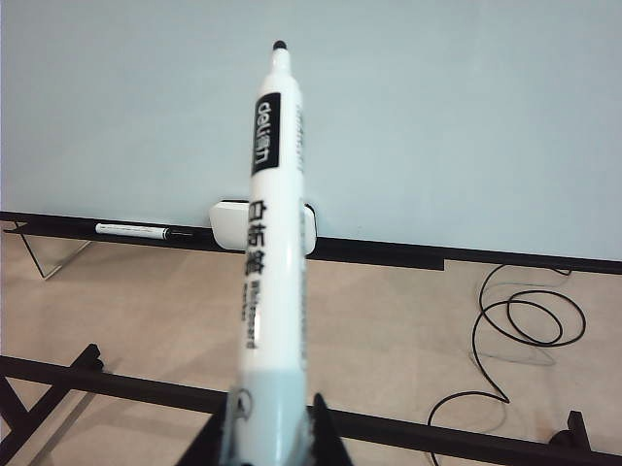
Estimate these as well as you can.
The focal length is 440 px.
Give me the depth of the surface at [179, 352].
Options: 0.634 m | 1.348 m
1.348 m
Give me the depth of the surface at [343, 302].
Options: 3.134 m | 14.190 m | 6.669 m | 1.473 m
1.473 m
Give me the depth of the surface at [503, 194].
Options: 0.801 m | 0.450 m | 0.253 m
0.450 m
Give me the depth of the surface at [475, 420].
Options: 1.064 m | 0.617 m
1.064 m
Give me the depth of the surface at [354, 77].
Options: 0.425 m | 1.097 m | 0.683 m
0.425 m
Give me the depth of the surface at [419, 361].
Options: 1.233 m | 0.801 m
1.233 m
